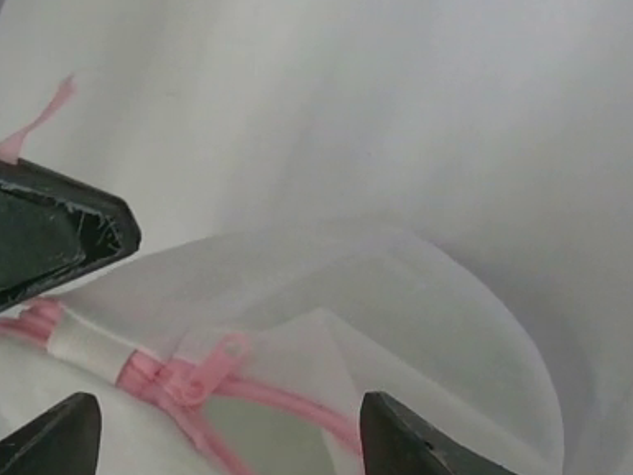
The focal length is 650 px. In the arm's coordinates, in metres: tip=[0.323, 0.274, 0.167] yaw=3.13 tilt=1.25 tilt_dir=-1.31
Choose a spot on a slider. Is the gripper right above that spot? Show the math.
Slider: at (184, 380)
Going straight down, the gripper lands at: (461, 450)
Error right in the image: about -0.015 m
Error up in the image: about 0.008 m
Image right, in the arm's axes = (cos(yaw), sin(yaw)) = (cos(3.13), sin(3.13)) = (-1.000, 0.012)
Image up, in the arm's axes = (-sin(yaw), cos(yaw)) = (-0.012, -1.000)
Move = error right * image right + error up * image up = -0.015 * (-1.000, 0.012) + 0.008 * (-0.012, -1.000) = (0.015, -0.008) m
Goal = tip + move = (0.323, 0.274) + (0.015, -0.008) = (0.338, 0.266) m
Distance to move = sqrt(0.015^2 + (-0.008)^2) = 0.017 m
Lined up (within 0.02 m)? 0.017 < 0.02, so yes
